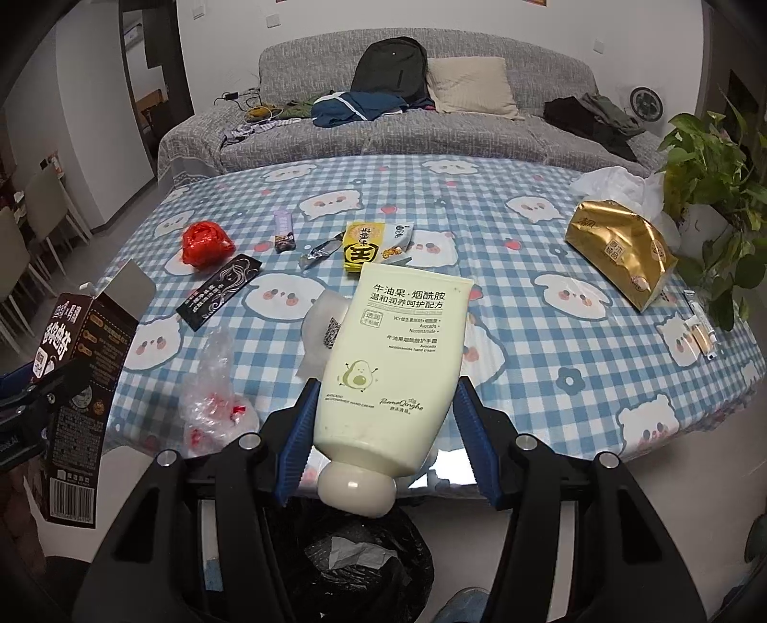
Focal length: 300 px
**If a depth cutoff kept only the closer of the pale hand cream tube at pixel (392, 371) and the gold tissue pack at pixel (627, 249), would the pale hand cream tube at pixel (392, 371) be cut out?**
no

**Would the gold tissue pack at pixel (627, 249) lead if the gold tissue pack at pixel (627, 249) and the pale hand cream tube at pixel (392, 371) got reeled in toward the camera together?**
no

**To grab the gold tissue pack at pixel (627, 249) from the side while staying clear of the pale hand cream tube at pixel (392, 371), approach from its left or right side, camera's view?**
right

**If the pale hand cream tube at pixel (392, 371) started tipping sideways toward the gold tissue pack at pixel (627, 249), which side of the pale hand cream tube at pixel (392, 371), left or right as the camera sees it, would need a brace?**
right

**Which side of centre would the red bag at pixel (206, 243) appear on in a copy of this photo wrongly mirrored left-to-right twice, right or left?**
left

